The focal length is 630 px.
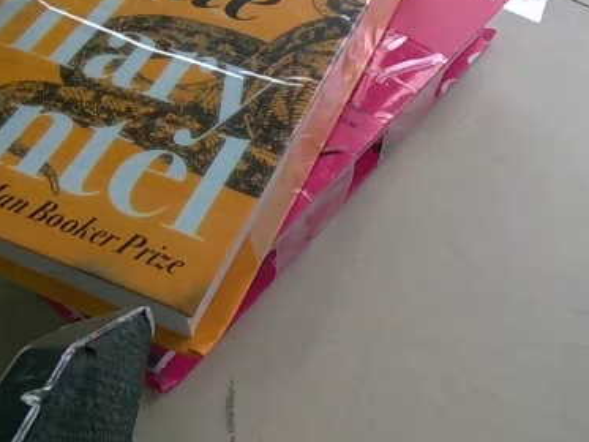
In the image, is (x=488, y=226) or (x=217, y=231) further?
(x=488, y=226)

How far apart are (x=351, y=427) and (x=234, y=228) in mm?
66

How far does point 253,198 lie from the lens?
0.162 metres

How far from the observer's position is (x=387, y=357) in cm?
18.6

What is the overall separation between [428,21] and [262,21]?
83 mm

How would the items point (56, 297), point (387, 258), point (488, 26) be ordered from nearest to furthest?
point (56, 297)
point (387, 258)
point (488, 26)

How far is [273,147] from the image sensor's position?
0.562 ft

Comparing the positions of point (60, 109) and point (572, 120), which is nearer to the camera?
point (60, 109)

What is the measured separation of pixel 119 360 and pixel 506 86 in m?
0.228

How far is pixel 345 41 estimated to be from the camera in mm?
198

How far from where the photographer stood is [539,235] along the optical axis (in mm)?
221

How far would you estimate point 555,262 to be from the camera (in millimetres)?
215

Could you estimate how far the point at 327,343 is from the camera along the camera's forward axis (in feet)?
0.614

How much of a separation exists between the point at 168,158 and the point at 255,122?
0.027 m

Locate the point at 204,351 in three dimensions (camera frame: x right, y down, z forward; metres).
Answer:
(-0.021, 0.031, 0.149)

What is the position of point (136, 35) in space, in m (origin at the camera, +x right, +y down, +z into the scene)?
(-0.047, -0.056, 0.193)

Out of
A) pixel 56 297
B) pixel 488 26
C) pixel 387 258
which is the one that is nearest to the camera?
pixel 56 297

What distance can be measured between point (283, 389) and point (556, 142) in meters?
0.155

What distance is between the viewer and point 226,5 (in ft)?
0.663

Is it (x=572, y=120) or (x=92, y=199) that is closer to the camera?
(x=92, y=199)

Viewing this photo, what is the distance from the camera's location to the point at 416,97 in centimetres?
22.8

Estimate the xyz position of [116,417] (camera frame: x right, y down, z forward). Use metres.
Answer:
(-0.025, 0.027, 0.085)

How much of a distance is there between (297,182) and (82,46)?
2.97 inches
